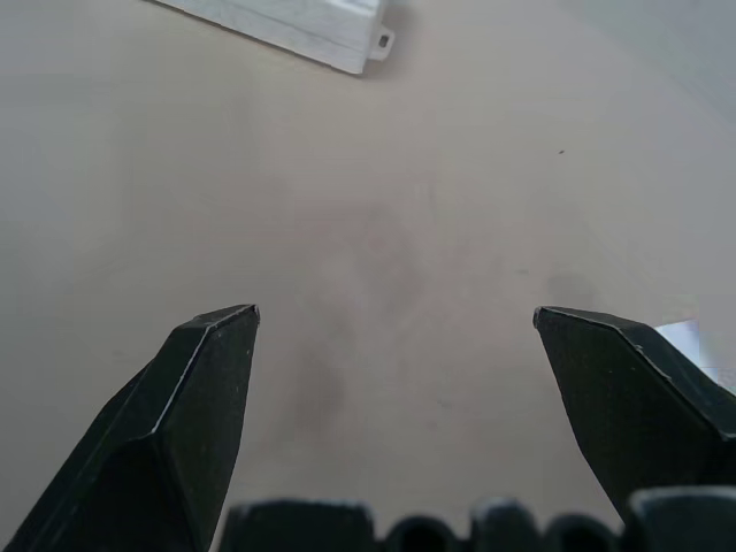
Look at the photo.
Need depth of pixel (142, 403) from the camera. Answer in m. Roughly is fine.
~0.06 meters
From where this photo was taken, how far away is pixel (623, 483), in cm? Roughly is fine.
~7 centimeters
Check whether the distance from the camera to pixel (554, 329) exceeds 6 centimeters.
yes
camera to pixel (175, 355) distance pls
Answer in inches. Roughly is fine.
~3 inches
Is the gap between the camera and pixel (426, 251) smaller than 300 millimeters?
yes
